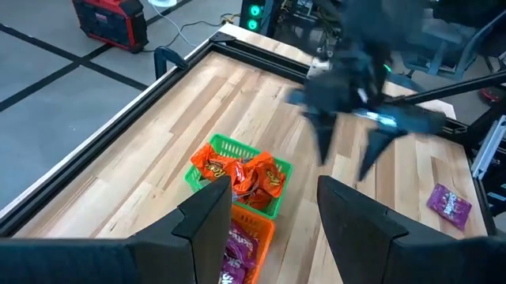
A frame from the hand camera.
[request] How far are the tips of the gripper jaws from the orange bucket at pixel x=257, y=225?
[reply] 28.9 centimeters
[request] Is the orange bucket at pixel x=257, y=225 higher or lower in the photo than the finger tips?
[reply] lower
